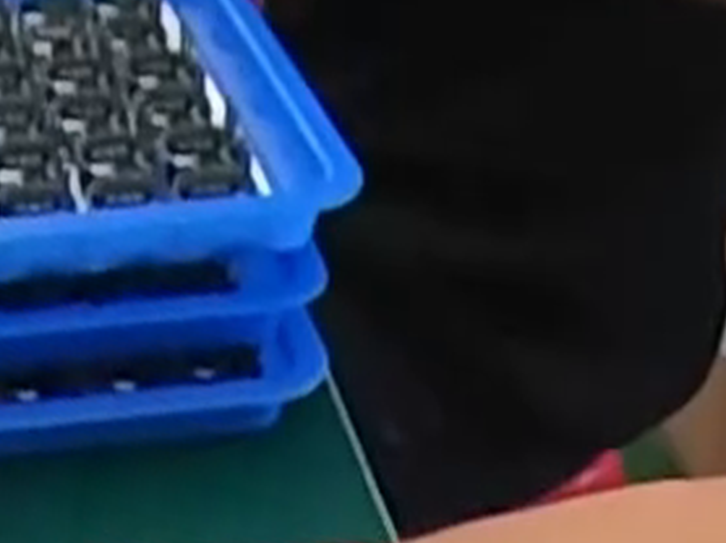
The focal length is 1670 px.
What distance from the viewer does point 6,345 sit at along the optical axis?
1.556 ft

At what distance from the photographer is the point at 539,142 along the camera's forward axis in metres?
1.051

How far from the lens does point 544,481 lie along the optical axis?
3.158 feet

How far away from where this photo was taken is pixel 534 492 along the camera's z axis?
3.143ft

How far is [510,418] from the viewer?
92.6 centimetres

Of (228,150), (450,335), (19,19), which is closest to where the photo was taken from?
(228,150)

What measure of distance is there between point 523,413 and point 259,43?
42.7cm

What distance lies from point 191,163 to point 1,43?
107 mm

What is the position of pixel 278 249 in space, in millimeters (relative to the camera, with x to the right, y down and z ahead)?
(-25, -7, 490)

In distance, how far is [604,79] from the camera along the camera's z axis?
1038 millimetres

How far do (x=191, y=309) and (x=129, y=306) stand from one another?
18mm

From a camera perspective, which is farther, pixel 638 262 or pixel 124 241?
pixel 638 262

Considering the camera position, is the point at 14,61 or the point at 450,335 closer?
the point at 14,61

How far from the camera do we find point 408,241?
853 millimetres

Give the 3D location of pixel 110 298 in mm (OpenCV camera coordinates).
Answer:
(-74, 8, 489)

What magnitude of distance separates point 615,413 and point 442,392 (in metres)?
0.108

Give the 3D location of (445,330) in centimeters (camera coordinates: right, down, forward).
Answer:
(4.3, 3.1, 88.8)

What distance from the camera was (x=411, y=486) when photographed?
92.9 cm

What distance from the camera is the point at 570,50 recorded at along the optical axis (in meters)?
1.010

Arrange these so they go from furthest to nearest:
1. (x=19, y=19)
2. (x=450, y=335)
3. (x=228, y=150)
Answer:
(x=450, y=335) > (x=19, y=19) > (x=228, y=150)

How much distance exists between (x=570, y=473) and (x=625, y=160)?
0.232 meters

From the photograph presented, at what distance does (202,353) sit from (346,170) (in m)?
0.074
